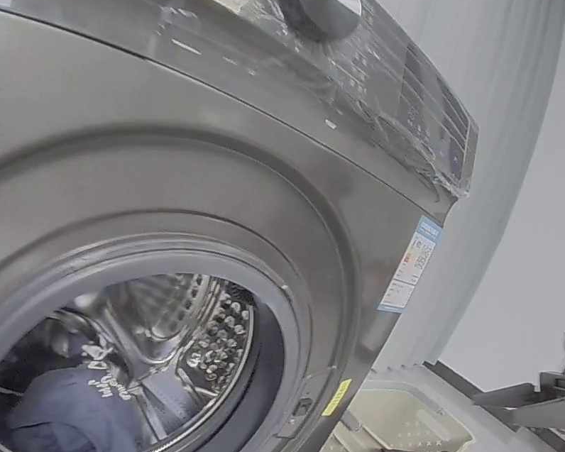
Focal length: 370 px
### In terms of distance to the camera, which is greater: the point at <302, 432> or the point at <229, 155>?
the point at <302, 432>

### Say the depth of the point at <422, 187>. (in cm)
about 38.7 cm

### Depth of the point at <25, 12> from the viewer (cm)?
about 13.6 cm

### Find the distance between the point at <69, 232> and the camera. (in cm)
about 19.0 cm

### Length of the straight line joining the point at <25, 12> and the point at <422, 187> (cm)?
about 36.3 cm

